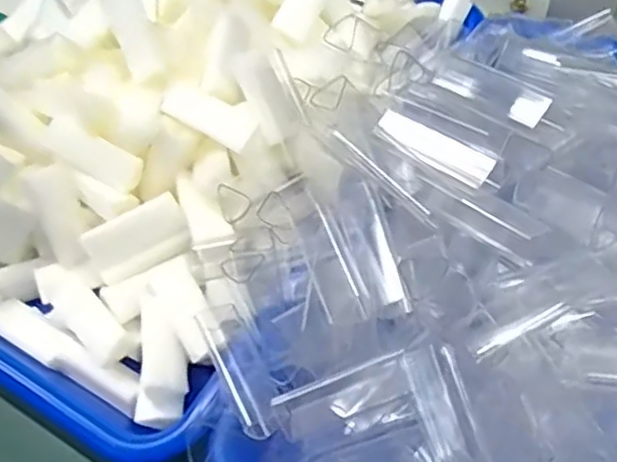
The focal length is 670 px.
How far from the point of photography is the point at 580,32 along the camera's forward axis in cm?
38.1

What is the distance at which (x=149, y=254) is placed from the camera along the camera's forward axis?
32.3cm

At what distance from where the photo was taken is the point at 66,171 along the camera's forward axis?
33.2 centimetres

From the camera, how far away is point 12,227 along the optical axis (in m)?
0.337

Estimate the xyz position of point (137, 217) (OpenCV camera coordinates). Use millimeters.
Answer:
(-79, -6, 319)

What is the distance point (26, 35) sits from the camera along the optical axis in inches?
15.18

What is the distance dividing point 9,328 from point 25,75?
0.126m

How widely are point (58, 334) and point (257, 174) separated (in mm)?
121

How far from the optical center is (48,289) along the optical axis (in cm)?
33.1

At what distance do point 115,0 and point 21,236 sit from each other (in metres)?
0.124

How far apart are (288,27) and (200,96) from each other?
75 mm

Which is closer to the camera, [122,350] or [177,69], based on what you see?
[122,350]

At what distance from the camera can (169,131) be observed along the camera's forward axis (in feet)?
1.058

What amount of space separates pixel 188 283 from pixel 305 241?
0.061 metres

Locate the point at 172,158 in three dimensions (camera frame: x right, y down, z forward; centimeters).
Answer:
(-6.5, -3.5, 32.9)

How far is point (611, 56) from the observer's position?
0.370 m

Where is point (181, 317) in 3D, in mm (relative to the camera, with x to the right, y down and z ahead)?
(-56, 39, 306)

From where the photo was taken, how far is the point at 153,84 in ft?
1.112

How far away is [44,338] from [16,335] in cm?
1.4
